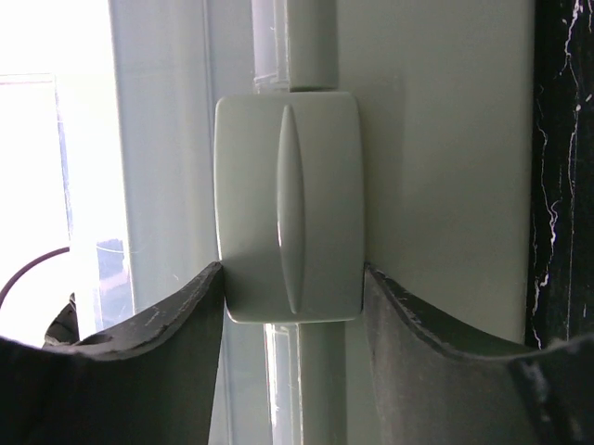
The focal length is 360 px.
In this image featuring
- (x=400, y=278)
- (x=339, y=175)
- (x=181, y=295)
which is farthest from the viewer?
(x=400, y=278)

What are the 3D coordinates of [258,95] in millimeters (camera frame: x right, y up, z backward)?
(-16, 49, -134)

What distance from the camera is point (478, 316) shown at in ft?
0.53

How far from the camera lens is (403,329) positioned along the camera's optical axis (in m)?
0.09

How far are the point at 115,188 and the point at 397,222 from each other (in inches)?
5.07

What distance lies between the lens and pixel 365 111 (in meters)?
0.14

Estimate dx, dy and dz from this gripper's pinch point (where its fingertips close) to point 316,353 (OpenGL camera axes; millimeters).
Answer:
(8, -31, 4)

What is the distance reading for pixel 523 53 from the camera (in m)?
0.15

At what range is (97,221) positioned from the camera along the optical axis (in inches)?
6.72

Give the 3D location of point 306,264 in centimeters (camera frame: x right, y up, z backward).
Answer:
(0.2, -1.4, -13.5)

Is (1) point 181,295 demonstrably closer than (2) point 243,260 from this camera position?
Yes

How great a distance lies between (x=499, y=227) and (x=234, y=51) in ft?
0.46

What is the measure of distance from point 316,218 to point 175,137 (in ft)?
0.27

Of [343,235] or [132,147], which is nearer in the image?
[343,235]

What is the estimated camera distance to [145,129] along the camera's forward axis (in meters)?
0.17

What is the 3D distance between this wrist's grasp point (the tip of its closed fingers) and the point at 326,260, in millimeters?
19

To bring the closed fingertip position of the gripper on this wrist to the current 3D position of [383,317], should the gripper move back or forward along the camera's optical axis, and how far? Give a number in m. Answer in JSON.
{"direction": "back", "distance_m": 0.043}

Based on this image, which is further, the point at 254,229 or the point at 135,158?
the point at 135,158

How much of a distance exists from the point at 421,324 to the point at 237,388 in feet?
0.47

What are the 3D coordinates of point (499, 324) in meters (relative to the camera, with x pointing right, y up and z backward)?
(0.091, -0.045, -0.165)

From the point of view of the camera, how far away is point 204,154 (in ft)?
0.56

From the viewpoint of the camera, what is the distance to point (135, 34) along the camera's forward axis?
0.16 metres

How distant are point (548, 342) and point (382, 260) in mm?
83

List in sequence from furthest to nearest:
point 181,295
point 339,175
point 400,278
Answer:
point 400,278 → point 339,175 → point 181,295

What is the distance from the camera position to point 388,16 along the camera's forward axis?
0.458 feet

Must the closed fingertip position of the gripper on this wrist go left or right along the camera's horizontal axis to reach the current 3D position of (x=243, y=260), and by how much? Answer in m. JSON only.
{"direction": "left", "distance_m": 0.019}

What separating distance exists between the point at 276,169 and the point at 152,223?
7.8 cm
